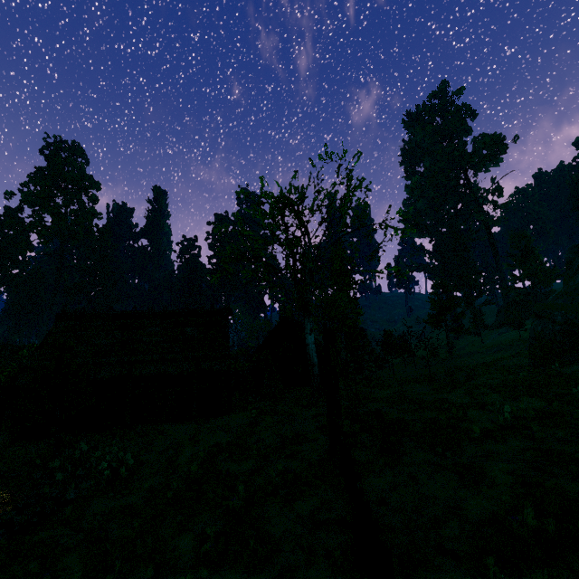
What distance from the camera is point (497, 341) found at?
1615 inches

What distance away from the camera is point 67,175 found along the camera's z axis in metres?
64.1

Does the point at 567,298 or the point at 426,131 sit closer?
the point at 567,298

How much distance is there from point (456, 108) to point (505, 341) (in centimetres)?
6164

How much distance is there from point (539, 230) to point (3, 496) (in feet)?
345

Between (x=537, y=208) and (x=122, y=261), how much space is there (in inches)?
4429

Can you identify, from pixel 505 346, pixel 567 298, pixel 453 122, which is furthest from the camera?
pixel 453 122

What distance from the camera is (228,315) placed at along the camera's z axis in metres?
24.7

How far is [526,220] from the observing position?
79.1 m

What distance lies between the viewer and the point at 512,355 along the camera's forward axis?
30.1 m

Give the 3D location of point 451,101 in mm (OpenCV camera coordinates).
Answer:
(39967, -46201, 71250)

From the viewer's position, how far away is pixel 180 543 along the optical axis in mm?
6730

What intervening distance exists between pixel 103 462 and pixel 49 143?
79394 mm

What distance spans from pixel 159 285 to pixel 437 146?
81.9 meters

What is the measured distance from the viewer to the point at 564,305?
24828 millimetres

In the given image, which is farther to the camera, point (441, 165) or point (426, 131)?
point (426, 131)

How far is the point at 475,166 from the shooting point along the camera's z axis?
6550cm

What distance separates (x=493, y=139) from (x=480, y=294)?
104 feet

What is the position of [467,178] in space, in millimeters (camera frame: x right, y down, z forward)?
(41679, -25983, 67875)

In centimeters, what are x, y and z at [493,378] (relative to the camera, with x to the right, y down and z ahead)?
(1469, 642, 2084)

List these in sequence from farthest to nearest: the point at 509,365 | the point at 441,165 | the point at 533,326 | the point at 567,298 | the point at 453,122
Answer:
the point at 453,122, the point at 441,165, the point at 567,298, the point at 509,365, the point at 533,326

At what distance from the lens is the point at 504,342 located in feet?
128
